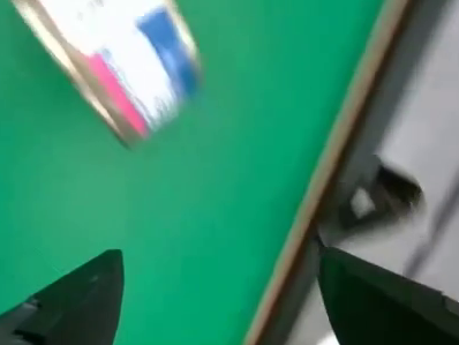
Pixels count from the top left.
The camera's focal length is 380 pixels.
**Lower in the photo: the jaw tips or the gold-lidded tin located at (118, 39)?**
The jaw tips.

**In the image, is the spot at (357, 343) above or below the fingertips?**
Below.

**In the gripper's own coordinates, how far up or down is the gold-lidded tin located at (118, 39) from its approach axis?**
0.064 metres up.

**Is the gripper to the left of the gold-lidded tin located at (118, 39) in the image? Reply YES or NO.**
NO.

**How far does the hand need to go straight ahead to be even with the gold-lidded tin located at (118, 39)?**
About 0.045 metres.

